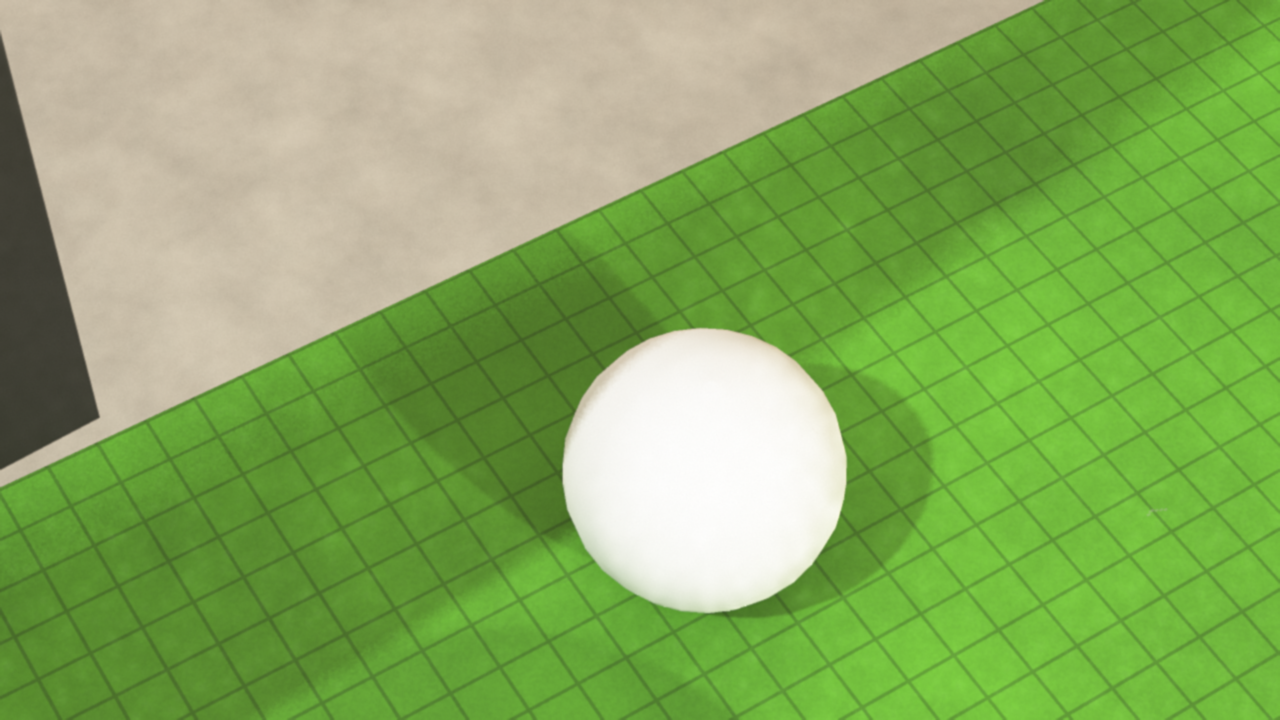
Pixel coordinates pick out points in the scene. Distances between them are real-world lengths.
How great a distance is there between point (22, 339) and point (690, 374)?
13.4cm

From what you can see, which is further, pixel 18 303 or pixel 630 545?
pixel 630 545

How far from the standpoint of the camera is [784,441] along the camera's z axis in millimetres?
402

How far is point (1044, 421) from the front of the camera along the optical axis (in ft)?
1.50

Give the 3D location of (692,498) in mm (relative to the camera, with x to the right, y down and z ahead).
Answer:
(8, 22, 398)

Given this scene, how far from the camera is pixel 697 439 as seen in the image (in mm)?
398

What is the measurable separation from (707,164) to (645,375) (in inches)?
3.81

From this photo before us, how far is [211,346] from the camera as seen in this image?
132.2 centimetres

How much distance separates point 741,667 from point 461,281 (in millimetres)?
97

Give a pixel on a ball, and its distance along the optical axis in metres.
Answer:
(704, 470), 0.397 metres

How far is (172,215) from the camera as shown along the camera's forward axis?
1.37 metres

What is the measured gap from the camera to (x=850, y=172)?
19.41 inches

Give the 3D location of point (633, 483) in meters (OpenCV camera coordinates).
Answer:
(-0.001, 0.020, 0.401)

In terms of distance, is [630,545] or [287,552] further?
[287,552]

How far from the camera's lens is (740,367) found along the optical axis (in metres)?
0.41

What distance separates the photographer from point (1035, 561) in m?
0.44

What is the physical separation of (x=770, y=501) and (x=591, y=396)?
0.118 ft

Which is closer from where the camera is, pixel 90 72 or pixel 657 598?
pixel 657 598
